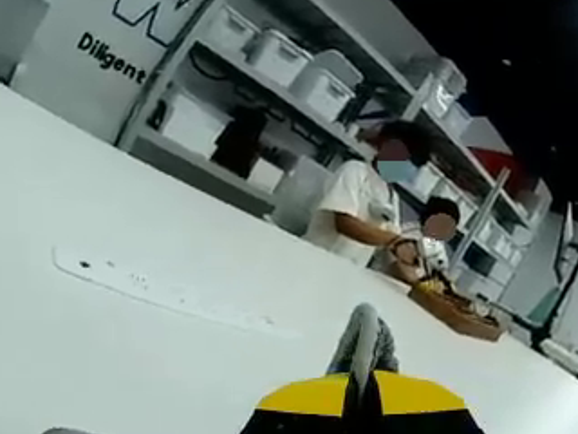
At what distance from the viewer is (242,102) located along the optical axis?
8.560 ft

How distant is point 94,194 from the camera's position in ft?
1.621

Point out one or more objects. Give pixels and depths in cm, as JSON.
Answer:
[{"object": "long white strip", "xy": [159, 292], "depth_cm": 36.7}]

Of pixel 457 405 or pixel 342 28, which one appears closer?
pixel 457 405

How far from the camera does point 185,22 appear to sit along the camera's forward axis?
2.223 metres

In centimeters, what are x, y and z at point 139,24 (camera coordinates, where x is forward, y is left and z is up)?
(209.8, 100.0, 119.2)

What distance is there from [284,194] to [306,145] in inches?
50.74

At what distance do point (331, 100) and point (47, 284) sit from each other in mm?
2126

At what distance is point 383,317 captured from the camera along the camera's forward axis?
0.762 meters

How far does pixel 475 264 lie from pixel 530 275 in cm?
143.4

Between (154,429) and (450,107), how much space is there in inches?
121.75

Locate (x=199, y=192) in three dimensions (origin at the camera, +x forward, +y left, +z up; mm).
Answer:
(935, 223, 59)

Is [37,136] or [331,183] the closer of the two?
[37,136]

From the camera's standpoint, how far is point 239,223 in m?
0.879

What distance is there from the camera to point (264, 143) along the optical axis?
9.181 ft

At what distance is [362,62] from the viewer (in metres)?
2.442

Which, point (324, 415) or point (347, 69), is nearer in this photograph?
point (324, 415)

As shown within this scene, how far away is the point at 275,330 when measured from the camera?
436mm
